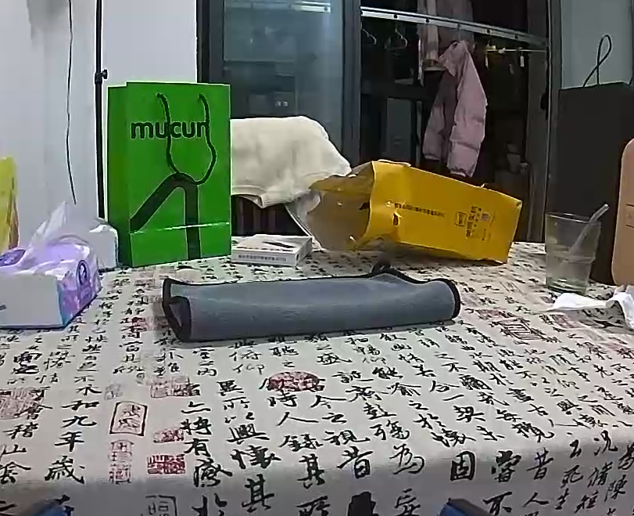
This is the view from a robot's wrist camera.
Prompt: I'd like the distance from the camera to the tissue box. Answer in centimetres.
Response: 52.6 cm

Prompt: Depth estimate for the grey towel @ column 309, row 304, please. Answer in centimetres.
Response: 56.0 cm

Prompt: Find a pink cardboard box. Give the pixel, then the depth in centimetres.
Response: pink cardboard box not visible

